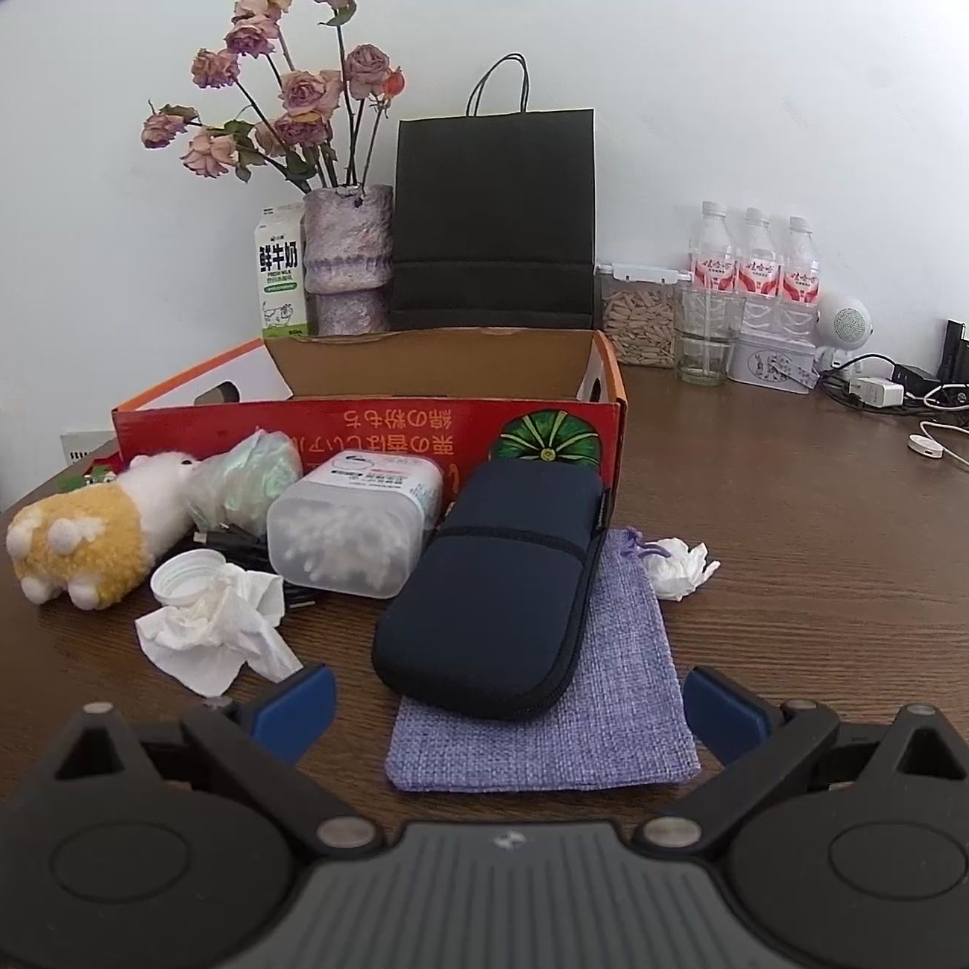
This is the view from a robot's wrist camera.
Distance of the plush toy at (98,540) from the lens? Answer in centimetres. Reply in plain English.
The plush toy at (98,540) sits 20.9 centimetres from the camera.
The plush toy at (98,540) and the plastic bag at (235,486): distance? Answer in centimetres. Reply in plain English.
Straight-line distance, the plush toy at (98,540) to the plastic bag at (235,486): 7.6 centimetres.
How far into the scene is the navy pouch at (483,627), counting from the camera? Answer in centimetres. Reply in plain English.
Measured from the camera, the navy pouch at (483,627) is 18.7 centimetres away.
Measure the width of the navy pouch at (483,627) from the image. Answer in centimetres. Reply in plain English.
To grasp the navy pouch at (483,627), the gripper must open about 6.6 centimetres.
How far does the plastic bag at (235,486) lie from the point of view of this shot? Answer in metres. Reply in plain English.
From the viewpoint of this photo, the plastic bag at (235,486) is 0.250 metres away.
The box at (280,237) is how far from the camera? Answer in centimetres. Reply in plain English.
The box at (280,237) sits 64.5 centimetres from the camera.
